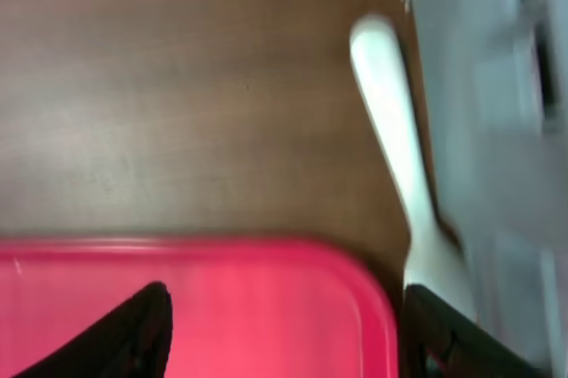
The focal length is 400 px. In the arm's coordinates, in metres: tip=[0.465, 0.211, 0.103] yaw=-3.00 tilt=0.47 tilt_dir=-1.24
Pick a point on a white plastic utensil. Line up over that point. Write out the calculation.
White plastic utensil: pixel (394, 131)
Spot straight below the gripper: (307, 231)
Offset right in the image ≈ 0.043 m
Offset up in the image ≈ 0.049 m
Image right, in the arm's axes = (cos(yaw), sin(yaw)) = (cos(-3.00), sin(-3.00)) = (-0.990, -0.141)
Image up, in the arm's axes = (-sin(yaw), cos(yaw)) = (0.141, -0.990)
Move = offset right × image right + offset up × image up = 0.043 × (-0.990, -0.141) + 0.049 × (0.141, -0.990) = (-0.036, -0.055) m
Target = tip + move = (0.465, 0.211) + (-0.036, -0.055) = (0.429, 0.156) m
Distance to move = √((-0.036)² + (-0.055)²) = 0.066 m
Lined up before moving (within 0.02 m)? 0.066 ≥ 0.02, so no
